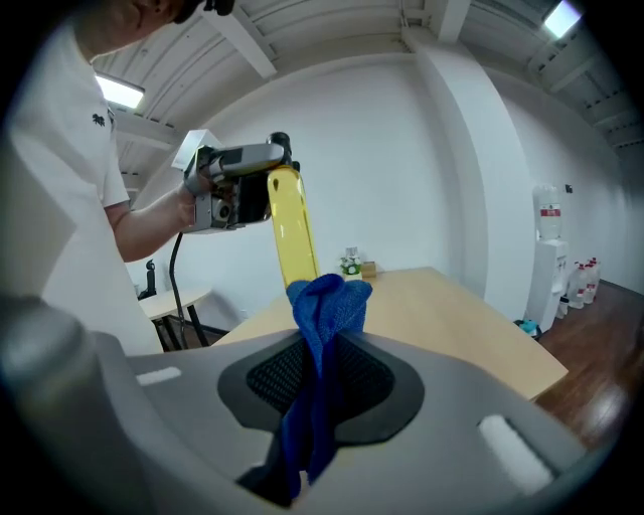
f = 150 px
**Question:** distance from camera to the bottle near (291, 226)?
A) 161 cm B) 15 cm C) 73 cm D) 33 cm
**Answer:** B

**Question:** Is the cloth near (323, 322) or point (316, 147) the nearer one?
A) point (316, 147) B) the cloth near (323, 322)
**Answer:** B

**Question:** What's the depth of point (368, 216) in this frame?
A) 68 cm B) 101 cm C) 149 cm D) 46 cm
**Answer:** B

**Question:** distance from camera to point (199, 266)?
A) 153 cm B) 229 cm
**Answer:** A

